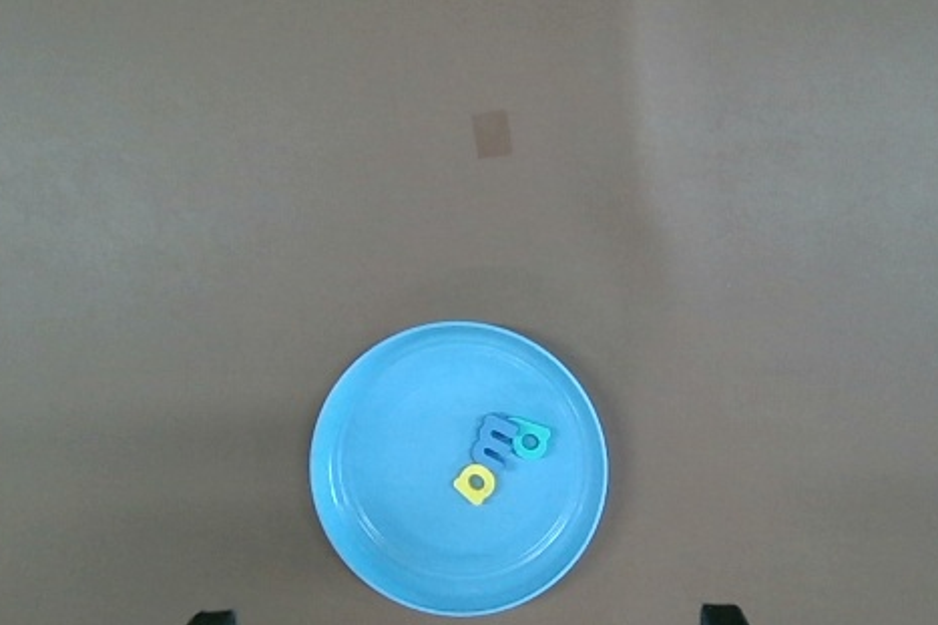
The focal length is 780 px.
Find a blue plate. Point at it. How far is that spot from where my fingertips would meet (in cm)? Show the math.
Where the fingertips would meet: pixel (473, 622), depth ≈ 16.4 cm
Blue plate: pixel (402, 419), depth ≈ 53.2 cm
Forward = object depth − fingertip depth = 53.2 − 16.4 = 36.8 cm
Right of the fingertips ≈ -7.1 cm
Down from the fingertips ≈ 0.0 cm
Distance = √(forward² + right² + down²) = √(36.8² + (-7.1)² + 0.0²) = 37.5 cm
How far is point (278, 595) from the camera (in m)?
0.549
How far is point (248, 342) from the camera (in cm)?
53.7
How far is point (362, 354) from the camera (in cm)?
53.5
